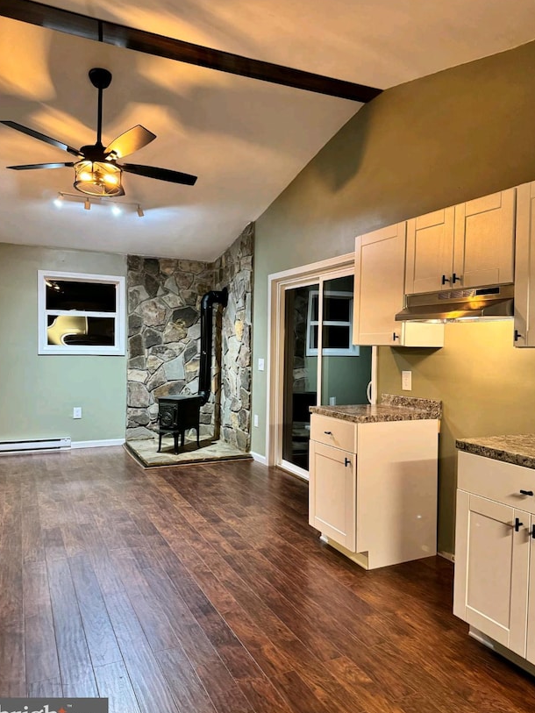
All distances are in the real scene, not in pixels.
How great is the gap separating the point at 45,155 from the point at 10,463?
318 centimetres

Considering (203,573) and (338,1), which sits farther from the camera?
(203,573)

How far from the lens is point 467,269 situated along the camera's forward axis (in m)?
2.49

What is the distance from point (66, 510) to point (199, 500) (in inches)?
41.0

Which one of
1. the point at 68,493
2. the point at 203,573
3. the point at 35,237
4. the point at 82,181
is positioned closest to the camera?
the point at 203,573

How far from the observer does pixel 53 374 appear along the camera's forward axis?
5935 mm

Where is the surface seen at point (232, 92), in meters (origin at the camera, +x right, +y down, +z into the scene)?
(-0.25, -1.92, 3.59)

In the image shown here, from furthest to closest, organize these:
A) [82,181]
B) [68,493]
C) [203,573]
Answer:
[68,493], [82,181], [203,573]

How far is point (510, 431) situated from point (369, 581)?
1.13m

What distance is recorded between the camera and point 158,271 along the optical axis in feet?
21.2

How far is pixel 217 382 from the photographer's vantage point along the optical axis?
664cm

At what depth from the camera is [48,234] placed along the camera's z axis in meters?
5.58

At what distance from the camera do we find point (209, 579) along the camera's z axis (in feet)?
8.87

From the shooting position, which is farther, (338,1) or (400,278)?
(400,278)

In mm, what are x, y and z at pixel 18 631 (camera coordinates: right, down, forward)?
(-1115, 1236, 2176)

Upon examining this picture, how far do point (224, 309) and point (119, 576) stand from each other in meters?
4.25

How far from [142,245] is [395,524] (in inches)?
178

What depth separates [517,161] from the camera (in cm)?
259

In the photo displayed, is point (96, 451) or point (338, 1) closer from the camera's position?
point (338, 1)

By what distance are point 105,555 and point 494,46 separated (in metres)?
3.64

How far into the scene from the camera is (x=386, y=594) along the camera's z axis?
2570 millimetres

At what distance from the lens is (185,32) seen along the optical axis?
249 cm

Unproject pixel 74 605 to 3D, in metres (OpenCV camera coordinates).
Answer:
(-0.96, 1.24, 2.41)
